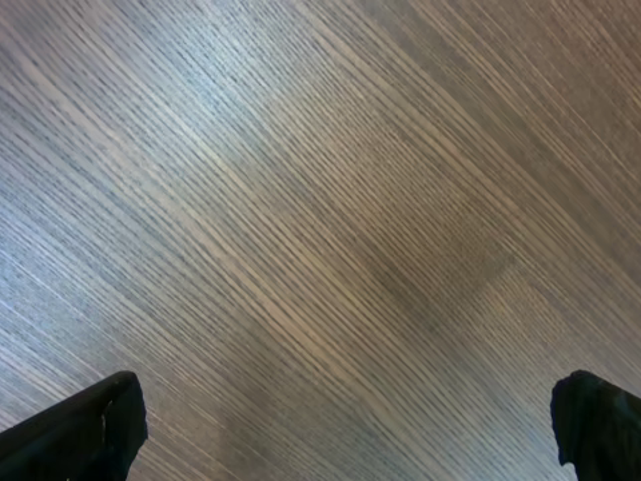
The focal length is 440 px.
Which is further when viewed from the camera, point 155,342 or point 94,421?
point 155,342

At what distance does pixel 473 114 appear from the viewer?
7.26 inches

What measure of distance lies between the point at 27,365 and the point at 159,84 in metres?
0.13

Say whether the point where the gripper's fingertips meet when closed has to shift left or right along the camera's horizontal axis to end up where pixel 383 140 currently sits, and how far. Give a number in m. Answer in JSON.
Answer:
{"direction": "right", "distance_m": 0.020}

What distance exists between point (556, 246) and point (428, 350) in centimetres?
7.6

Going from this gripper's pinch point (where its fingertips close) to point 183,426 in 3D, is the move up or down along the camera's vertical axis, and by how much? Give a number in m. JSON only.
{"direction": "down", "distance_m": 0.048}

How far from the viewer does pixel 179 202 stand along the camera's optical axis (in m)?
0.18

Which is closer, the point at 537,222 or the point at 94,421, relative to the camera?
the point at 94,421

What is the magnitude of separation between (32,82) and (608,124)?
0.24 metres

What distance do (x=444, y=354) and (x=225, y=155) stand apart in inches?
5.14

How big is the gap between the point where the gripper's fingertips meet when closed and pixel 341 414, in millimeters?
112

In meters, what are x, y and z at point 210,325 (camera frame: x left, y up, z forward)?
(0.047, -0.036, 0.191)

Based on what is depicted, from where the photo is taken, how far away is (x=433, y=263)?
191 mm

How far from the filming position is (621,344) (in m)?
0.20

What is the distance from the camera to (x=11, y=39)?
177mm

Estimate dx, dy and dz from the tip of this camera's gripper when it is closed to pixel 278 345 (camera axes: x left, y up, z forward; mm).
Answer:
(25, -12, 98)

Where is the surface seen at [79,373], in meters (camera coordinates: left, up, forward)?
(0.101, -0.056, 0.191)

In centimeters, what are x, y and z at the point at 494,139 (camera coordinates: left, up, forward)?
(-7.7, 4.5, 18.6)

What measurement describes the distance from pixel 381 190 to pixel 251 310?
0.251 ft

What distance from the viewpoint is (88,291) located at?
188 millimetres

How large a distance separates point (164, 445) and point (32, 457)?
143mm

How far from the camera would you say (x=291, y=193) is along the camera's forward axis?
0.19 meters

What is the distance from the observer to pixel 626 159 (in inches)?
7.41

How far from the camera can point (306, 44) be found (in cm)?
18.0
